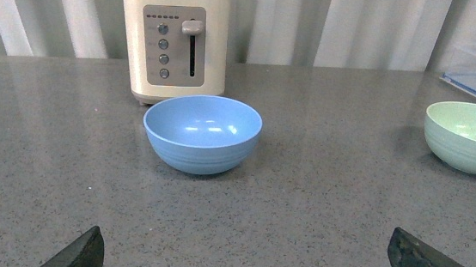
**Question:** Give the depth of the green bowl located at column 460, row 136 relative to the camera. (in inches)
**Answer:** About 15.0in.

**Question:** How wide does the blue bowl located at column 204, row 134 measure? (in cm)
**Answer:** About 11.8cm.

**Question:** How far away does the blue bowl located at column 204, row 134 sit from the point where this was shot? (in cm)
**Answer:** About 45.2cm.

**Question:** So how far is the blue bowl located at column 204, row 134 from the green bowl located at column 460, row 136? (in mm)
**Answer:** About 297mm.

